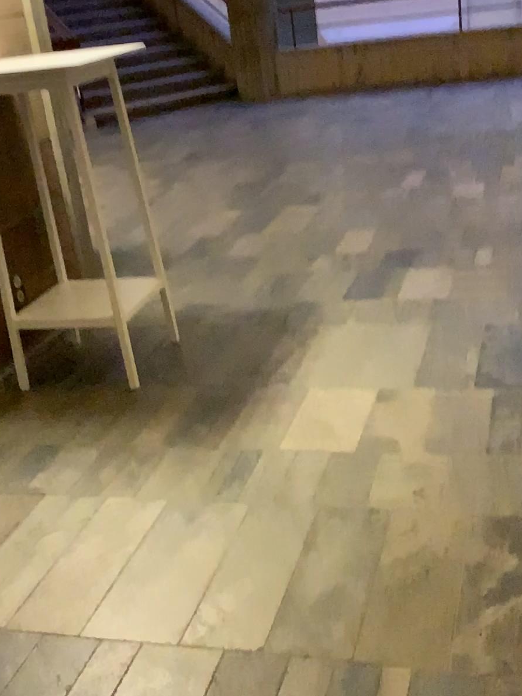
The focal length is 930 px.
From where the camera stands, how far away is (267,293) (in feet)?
13.8

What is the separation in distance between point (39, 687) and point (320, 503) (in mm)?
913

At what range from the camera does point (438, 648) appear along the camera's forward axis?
79.1 inches

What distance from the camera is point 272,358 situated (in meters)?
3.60

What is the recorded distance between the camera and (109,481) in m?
2.88

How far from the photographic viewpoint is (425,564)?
7.50ft

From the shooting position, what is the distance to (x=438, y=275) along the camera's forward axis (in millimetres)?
4119

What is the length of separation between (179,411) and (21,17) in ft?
5.99

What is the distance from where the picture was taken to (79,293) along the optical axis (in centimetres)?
388

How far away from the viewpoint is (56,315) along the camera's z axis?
148 inches

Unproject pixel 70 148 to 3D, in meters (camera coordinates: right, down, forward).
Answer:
(-0.70, -0.73, 3.42)

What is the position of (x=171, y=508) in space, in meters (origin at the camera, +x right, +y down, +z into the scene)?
(-0.26, 0.46, 2.69)

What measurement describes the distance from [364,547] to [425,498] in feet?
0.84

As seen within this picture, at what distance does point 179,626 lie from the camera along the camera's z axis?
86.5 inches

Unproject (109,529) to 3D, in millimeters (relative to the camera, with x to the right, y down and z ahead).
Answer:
(-425, 512, 2628)
